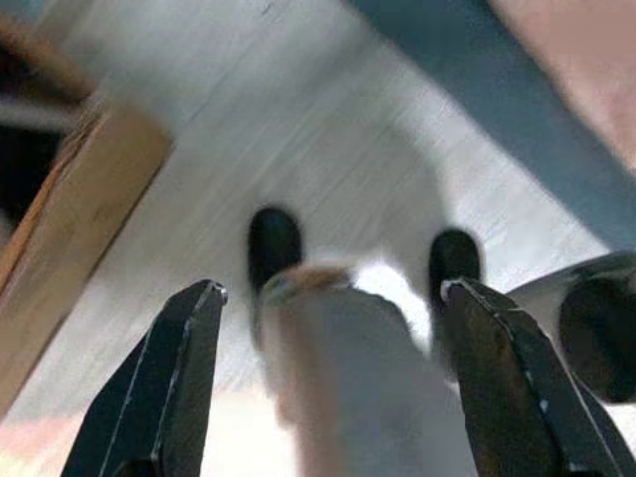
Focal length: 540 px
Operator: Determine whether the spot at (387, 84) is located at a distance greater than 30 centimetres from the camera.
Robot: Yes
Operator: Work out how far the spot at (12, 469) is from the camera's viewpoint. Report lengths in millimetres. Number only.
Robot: 623
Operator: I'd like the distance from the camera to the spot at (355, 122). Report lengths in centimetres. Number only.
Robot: 66.1
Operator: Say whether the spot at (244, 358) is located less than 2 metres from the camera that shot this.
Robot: Yes
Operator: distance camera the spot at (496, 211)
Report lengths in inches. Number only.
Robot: 27.0
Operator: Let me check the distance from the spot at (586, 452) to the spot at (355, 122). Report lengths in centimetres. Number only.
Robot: 61.7
